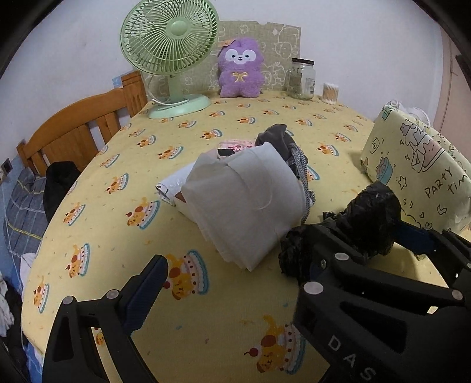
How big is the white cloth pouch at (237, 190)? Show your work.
Physical span: about 8.1 cm
Edges: (204, 153), (280, 238)
Apparent span = sqrt((280 - 204)^2 + (238 - 153)^2) = 114 px
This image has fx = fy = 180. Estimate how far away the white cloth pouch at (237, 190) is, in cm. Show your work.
Distance from the camera = focal length * physical span / apparent span = 180 * 8.1 / 114 = 12.8 cm
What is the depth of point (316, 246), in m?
0.09
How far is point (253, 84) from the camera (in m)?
0.45
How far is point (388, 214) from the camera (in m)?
0.09
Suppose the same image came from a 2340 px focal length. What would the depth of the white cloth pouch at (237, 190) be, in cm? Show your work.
Distance from the camera = focal length * physical span / apparent span = 2340 * 8.1 / 114 = 166.3 cm
